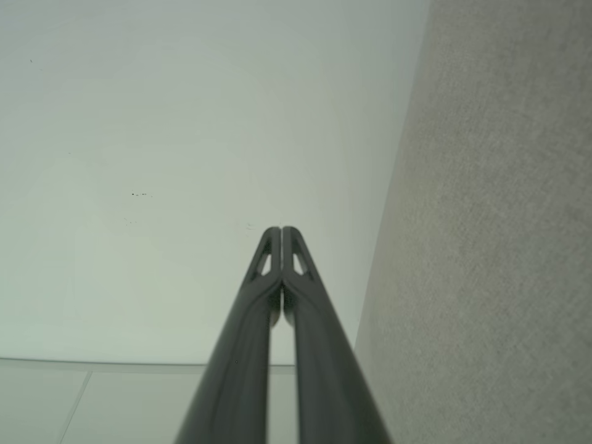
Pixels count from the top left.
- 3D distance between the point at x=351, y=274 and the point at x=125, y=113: 57 cm.
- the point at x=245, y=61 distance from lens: 51 cm.
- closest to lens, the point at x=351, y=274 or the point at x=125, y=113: The point at x=125, y=113.
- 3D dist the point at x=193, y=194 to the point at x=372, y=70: 40 cm.
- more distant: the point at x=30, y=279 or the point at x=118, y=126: The point at x=30, y=279.
